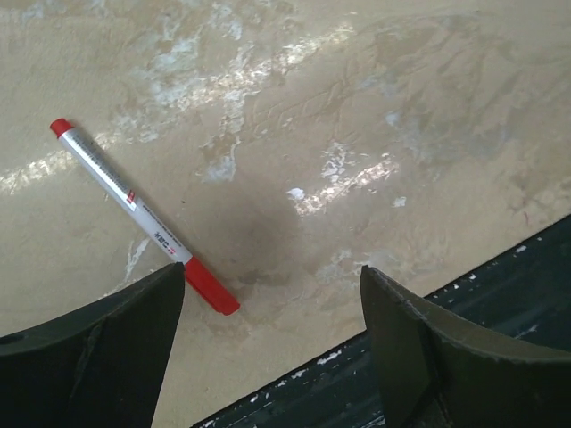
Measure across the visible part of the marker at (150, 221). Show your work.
Physical size ≈ 14.4 cm
Edge pixels: (57, 119), (232, 312)
Size in pixels = √((232 − 57)² + (312 − 119)²) = 261 px
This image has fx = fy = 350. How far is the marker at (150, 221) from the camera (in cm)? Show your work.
Depth = focal length × physical size / size in pixels = 350 × 14.4 / 261 = 19.3 cm
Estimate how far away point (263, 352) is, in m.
0.229
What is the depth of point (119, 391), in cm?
9.1
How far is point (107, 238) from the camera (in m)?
0.199
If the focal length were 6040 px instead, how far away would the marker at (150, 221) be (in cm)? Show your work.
Depth = focal length × physical size / size in pixels = 6040 × 14.4 / 261 = 333.2 cm
